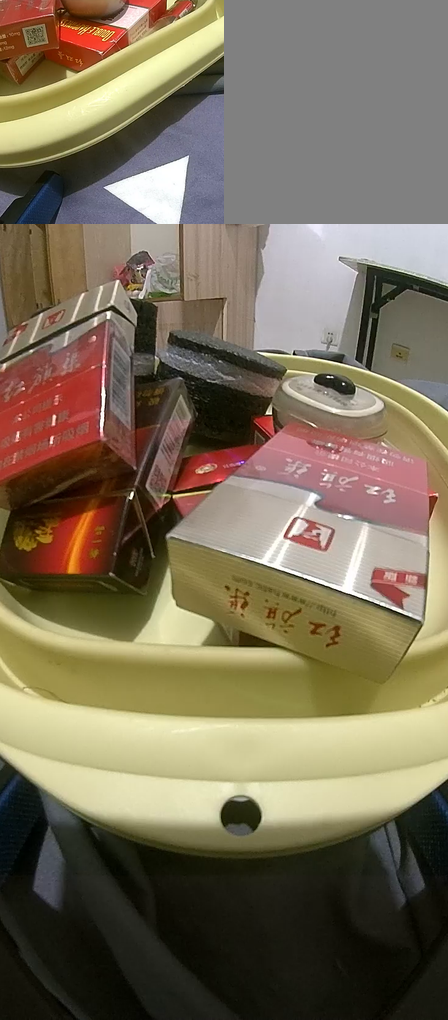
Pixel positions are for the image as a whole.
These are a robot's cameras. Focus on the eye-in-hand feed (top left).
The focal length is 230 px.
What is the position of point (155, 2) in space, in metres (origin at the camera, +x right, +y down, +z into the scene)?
(0.028, -0.079, 0.149)

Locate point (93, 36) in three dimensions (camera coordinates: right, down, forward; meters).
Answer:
(-0.012, -0.044, 0.131)

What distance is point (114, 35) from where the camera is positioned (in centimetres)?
13.0

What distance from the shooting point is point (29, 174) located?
11.9 cm

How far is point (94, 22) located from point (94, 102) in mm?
73

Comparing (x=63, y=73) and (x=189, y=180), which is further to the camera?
(x=63, y=73)

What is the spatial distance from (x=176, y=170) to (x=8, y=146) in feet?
0.264

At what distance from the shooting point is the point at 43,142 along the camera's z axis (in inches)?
3.37

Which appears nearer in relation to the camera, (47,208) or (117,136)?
(47,208)

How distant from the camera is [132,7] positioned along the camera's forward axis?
147mm

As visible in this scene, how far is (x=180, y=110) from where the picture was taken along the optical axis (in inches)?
5.16

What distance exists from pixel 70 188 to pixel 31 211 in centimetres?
3.2

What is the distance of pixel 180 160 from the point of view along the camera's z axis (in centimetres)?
11.4

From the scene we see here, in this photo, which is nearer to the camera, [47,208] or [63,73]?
[47,208]

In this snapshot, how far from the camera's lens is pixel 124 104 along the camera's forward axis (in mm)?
93

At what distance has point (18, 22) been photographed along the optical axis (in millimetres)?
116

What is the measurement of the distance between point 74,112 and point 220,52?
85 millimetres
